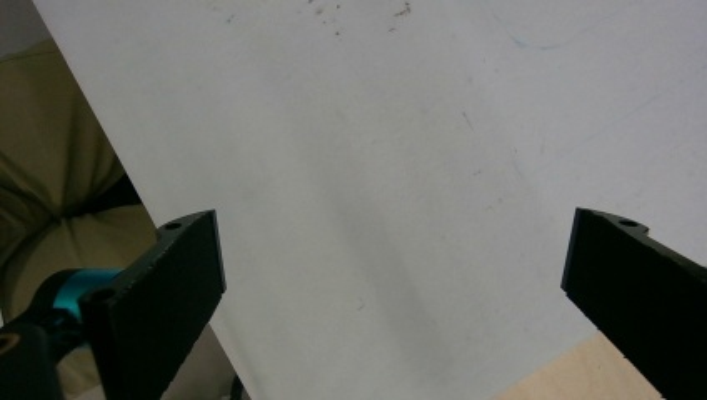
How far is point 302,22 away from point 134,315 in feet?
0.86

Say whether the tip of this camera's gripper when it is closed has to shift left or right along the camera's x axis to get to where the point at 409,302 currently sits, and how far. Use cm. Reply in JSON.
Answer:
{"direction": "right", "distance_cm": 3.2}

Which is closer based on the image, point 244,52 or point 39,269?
point 244,52

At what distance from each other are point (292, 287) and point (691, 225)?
0.30 m

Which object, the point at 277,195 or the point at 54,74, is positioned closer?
the point at 277,195

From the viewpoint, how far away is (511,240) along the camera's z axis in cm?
26.7

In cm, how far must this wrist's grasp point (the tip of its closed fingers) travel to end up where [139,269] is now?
6.6

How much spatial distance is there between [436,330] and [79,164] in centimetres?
43.7

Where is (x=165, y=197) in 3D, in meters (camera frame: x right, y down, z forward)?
(-0.137, -0.001, 0.264)

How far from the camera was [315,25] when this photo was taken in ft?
0.90

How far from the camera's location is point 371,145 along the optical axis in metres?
0.27

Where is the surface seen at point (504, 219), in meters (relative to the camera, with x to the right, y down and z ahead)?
(0.112, 0.015, 0.268)

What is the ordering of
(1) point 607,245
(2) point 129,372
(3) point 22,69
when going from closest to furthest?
(2) point 129,372, (1) point 607,245, (3) point 22,69

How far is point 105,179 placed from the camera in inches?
18.09

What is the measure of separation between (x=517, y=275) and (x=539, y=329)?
0.04m

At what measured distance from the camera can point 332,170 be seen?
26.7 centimetres

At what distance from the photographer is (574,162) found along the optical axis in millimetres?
271

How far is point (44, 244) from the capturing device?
0.38 meters

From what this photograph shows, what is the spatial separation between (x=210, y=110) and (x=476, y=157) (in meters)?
0.20

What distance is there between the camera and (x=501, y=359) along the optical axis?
26.3cm

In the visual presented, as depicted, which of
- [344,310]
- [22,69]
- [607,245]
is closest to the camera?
[607,245]

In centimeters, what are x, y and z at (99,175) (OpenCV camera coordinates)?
(-31.7, -3.0, 45.0)

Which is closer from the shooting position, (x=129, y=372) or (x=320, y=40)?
(x=129, y=372)

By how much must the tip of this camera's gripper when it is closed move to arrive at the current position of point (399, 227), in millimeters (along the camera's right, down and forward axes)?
(25, 14, 153)

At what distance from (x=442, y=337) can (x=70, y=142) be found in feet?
1.45

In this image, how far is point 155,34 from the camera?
0.27m

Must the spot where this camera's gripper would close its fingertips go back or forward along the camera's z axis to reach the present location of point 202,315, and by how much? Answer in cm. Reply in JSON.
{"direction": "back", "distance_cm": 2.4}
